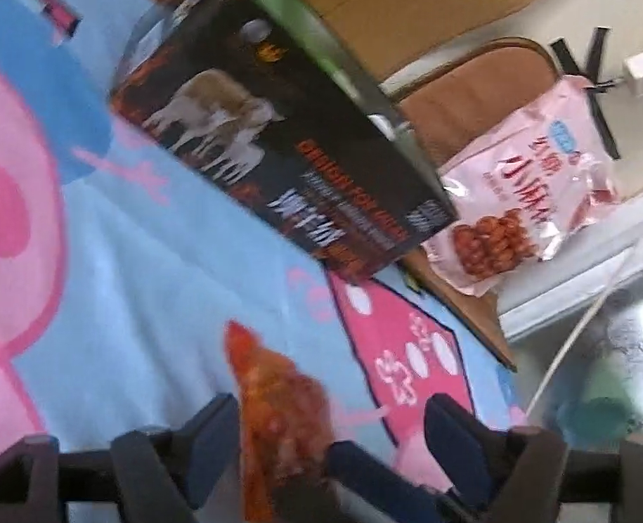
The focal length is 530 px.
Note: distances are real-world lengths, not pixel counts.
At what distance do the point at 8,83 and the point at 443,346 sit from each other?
371mm

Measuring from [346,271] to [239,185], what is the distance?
9.8cm

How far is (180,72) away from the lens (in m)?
0.215

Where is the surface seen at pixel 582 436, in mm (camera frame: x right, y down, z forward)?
(364, 242, 639)

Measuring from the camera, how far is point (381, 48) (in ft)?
1.454

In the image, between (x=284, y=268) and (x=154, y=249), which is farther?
(x=284, y=268)

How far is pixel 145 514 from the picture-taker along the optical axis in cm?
6.8

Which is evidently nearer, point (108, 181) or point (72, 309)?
point (72, 309)

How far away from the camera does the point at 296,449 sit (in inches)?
7.90

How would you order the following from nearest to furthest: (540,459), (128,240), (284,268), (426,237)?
1. (540,459)
2. (128,240)
3. (284,268)
4. (426,237)

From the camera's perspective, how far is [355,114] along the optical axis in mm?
247

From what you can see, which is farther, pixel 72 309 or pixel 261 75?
pixel 261 75

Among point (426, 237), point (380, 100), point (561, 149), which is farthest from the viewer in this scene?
point (561, 149)

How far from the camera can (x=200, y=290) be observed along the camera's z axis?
0.695ft

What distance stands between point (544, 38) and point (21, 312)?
498 millimetres

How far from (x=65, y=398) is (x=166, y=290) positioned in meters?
0.069

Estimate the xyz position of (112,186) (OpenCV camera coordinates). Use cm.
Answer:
(-8.3, -3.0, 19.7)

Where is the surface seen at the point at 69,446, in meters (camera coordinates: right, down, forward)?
(-0.070, 0.051, 0.127)

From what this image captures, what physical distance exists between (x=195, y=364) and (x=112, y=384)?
1.57 inches

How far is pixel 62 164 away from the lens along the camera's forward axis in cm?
17.8

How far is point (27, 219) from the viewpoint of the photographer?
0.501ft

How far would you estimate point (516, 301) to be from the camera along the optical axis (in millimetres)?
759

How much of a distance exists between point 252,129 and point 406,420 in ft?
0.624
